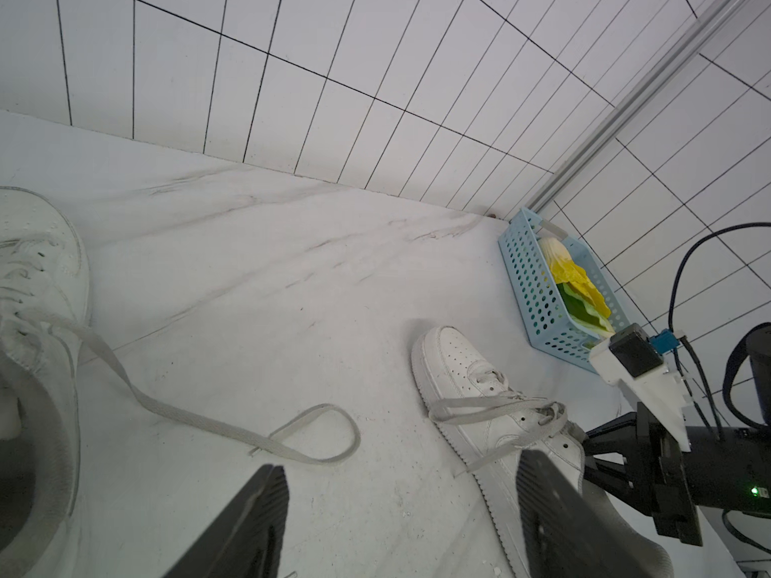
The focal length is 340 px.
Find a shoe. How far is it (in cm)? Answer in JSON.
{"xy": [491, 422], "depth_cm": 32.9}
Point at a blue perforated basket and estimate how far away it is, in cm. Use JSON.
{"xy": [554, 334], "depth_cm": 51.5}
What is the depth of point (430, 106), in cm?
52.7
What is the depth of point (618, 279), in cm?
68.2
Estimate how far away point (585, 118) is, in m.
0.663
